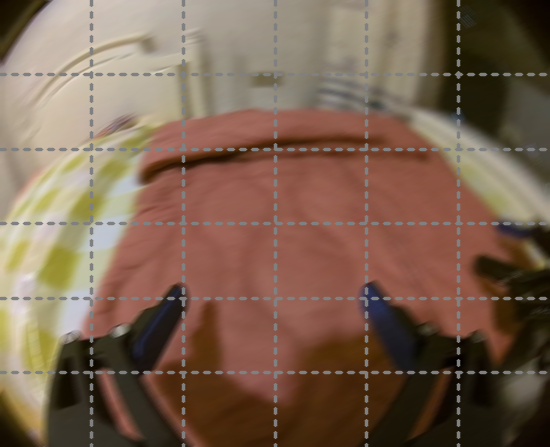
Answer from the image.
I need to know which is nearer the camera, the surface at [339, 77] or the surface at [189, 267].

the surface at [189, 267]

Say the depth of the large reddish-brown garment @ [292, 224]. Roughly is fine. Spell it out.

one hundred eighty-three millimetres

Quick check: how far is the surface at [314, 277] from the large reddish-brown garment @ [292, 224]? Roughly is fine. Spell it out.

fifty-five millimetres

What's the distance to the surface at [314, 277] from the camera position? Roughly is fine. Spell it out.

one hundred forty-five millimetres

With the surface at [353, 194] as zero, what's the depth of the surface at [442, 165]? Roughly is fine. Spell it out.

sixty-three millimetres

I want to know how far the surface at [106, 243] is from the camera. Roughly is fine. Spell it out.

one hundred ninety-six millimetres

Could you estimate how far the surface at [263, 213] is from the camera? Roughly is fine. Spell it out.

one hundred ninety-two millimetres

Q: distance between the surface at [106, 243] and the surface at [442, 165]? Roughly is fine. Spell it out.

five hundred twenty-four millimetres

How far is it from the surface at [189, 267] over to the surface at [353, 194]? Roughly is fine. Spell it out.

one hundred seventy-four millimetres

